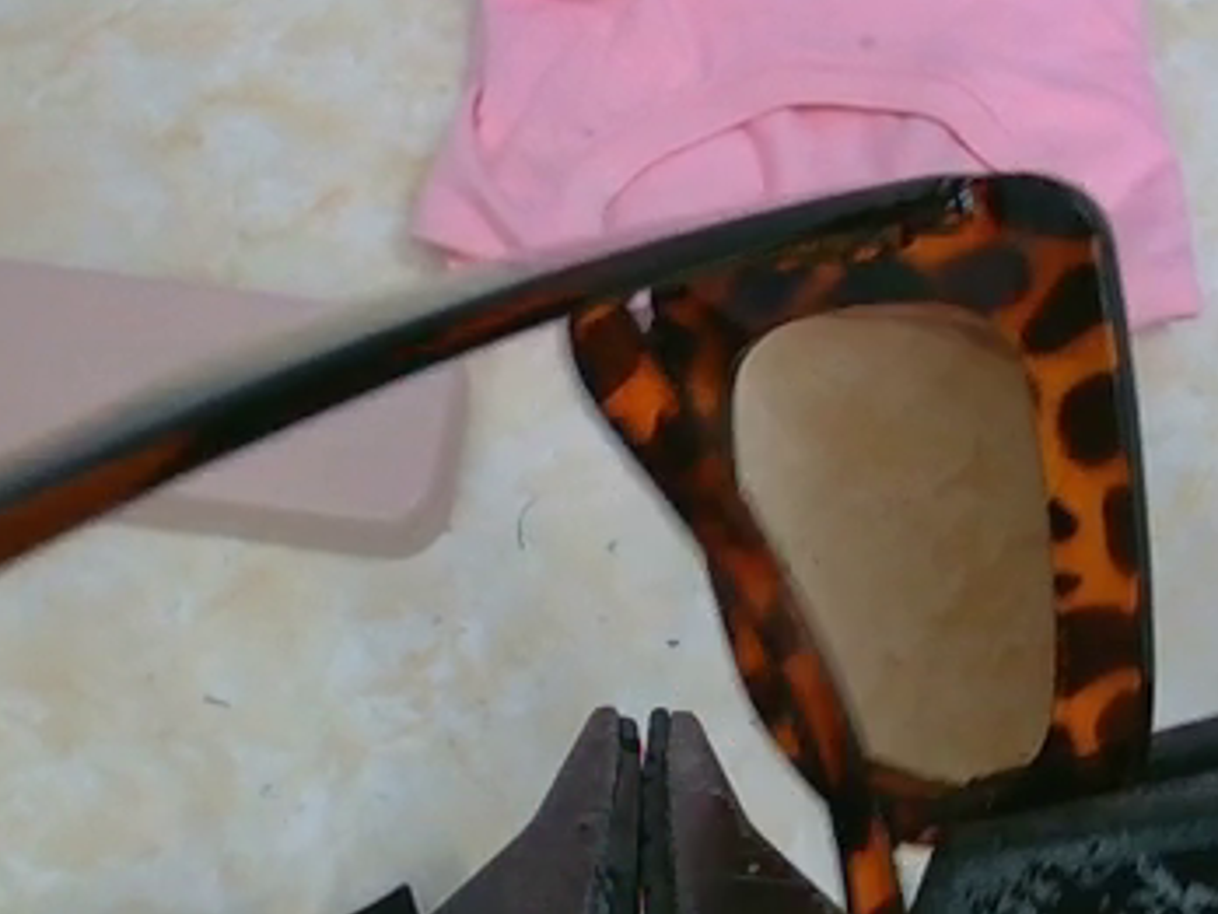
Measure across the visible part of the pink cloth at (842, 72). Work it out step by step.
Actual size ≈ 23.3 cm
Edges: (477, 36), (1156, 103)
Size in the image = √((1156 - 477)² + (103 - 36)²) = 682 px
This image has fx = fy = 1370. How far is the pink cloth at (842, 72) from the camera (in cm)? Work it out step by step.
Depth = focal length × actual size / size in the image = 1370 × 23.3 / 682 = 46.8 cm
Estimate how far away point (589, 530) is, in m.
0.41
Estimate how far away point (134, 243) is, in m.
0.44
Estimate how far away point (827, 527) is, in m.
0.13
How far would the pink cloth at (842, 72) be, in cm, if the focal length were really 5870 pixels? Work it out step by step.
Depth = focal length × actual size / size in the image = 5870 × 23.3 / 682 = 200.5 cm
